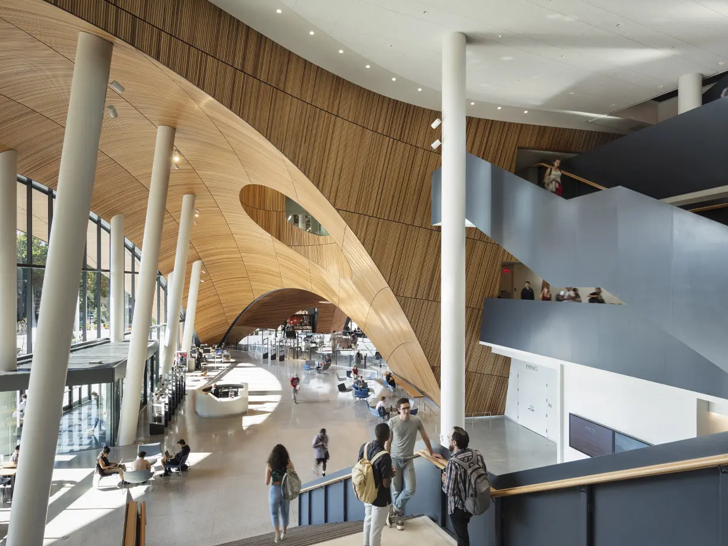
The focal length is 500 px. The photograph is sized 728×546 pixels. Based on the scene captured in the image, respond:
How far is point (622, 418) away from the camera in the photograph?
9.48m

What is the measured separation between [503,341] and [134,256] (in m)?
18.1

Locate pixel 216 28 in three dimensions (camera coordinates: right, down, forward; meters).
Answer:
(-2.32, -3.84, 8.11)

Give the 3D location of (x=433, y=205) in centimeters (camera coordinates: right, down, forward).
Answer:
(141, -136, 1013)

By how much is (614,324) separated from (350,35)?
6327 mm

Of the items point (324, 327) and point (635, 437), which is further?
point (324, 327)

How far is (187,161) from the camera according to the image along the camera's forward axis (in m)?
14.6

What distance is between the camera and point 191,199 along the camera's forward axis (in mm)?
18201

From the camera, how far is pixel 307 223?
21.1 m

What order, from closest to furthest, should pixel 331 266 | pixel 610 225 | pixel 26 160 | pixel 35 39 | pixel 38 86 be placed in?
1. pixel 610 225
2. pixel 35 39
3. pixel 38 86
4. pixel 26 160
5. pixel 331 266

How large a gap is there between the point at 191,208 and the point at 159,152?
251 inches

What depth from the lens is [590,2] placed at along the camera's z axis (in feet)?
22.6

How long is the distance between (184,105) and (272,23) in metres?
2.72

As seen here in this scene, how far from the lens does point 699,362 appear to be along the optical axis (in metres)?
6.33

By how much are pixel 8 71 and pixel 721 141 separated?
40.4 ft

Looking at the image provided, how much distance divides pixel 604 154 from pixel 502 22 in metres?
4.92

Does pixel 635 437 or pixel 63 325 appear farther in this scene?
pixel 635 437

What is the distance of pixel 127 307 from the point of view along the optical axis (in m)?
21.8

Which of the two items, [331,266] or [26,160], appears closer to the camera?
[26,160]

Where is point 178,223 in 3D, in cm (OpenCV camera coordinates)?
(-774, -206, 2133)

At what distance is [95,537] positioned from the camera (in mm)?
7510

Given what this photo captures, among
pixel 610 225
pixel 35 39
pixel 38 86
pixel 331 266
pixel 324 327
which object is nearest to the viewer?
pixel 610 225

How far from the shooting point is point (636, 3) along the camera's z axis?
689 centimetres
